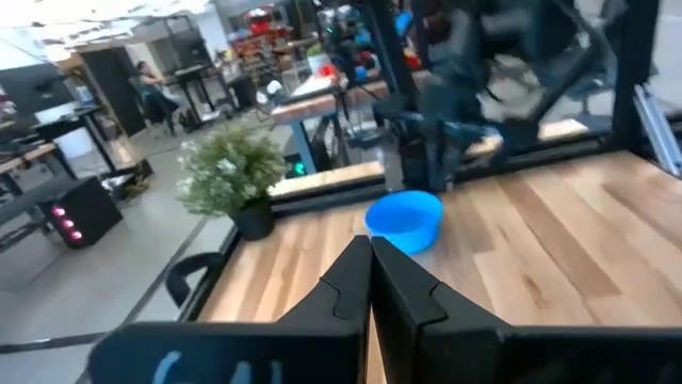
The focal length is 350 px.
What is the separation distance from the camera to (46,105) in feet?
11.496

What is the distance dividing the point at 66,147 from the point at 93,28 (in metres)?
1.776

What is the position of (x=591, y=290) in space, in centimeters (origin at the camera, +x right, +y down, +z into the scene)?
(27.6, 10.6, 38.0)

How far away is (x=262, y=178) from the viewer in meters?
0.590

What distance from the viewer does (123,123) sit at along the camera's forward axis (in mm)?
4465

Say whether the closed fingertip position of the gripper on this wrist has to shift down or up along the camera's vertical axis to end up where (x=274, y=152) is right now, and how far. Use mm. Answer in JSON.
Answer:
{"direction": "up", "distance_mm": 96}

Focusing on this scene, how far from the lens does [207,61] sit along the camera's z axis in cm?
465.4

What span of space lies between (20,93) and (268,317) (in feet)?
14.137

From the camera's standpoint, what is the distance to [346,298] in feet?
0.216

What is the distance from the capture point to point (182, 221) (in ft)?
9.993

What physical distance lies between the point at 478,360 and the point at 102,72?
17.978 ft

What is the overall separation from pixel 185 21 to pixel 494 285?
5212mm

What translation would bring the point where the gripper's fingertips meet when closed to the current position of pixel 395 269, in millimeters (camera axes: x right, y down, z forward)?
(2, -1, -28)

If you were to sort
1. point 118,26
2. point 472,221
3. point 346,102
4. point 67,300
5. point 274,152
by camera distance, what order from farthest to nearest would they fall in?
point 118,26, point 67,300, point 346,102, point 274,152, point 472,221

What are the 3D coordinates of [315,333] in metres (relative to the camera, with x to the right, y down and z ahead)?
(-0.003, 0.014, 0.034)

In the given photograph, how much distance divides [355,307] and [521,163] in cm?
66.1

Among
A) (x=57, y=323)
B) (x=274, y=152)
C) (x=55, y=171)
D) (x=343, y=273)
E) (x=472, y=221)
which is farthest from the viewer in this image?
(x=55, y=171)

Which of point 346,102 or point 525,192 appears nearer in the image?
point 525,192

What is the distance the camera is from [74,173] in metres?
3.569

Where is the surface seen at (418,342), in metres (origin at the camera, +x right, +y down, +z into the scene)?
(0.014, 0.027, 0.063)

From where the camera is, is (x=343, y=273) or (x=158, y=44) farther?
(x=158, y=44)

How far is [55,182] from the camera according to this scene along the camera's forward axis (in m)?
3.309

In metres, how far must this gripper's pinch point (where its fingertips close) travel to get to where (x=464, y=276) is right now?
0.379

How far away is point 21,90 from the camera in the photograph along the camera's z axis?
10.934ft

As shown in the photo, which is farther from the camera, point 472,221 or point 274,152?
point 274,152

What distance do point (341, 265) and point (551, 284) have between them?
412mm

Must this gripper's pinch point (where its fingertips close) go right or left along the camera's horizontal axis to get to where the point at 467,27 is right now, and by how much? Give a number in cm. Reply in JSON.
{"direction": "right", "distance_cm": 12.6}
